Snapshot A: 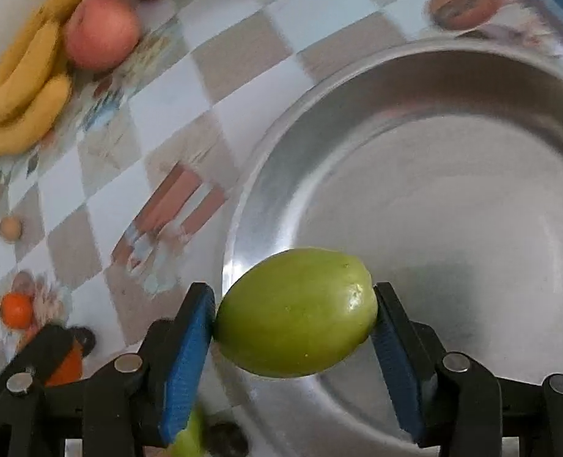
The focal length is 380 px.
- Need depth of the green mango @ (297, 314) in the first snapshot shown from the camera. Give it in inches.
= 3.9
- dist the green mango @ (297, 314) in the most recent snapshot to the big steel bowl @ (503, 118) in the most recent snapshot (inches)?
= 6.2
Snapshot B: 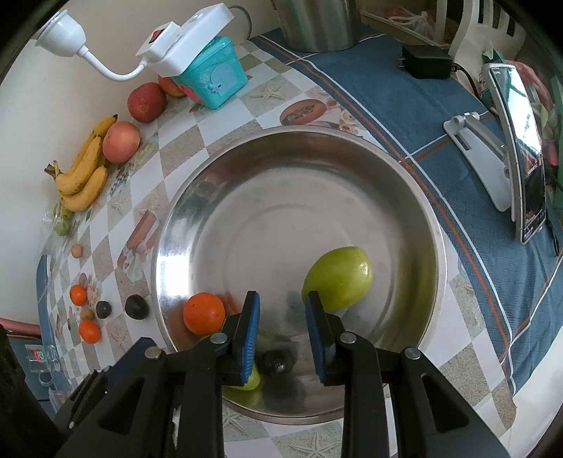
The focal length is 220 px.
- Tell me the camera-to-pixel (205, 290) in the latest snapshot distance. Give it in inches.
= 7.4
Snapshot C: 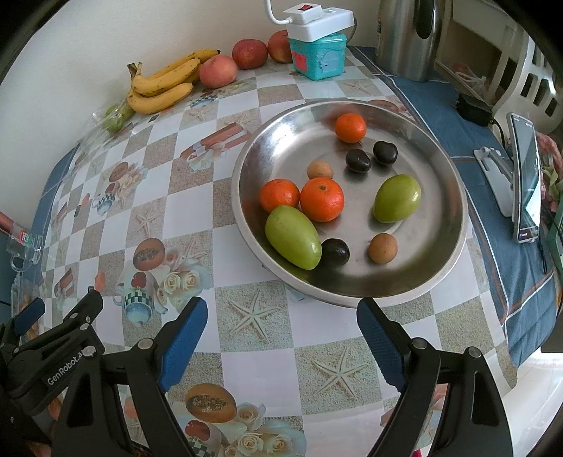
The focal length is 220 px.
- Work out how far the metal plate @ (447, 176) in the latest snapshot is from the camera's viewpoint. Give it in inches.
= 6.7
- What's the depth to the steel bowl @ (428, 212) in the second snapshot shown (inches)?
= 4.8
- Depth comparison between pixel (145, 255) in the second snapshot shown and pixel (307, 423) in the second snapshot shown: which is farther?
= pixel (145, 255) in the second snapshot shown
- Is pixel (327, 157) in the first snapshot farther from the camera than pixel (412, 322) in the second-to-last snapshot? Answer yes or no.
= Yes.
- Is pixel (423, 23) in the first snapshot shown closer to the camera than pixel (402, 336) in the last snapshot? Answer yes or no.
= No.
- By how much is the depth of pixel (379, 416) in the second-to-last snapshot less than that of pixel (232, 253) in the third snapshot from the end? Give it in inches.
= 5.9
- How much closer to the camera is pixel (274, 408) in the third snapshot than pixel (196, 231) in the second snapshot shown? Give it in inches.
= 2.1
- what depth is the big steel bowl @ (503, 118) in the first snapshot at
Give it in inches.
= 6.7
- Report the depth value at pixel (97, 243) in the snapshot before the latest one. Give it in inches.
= 10.2
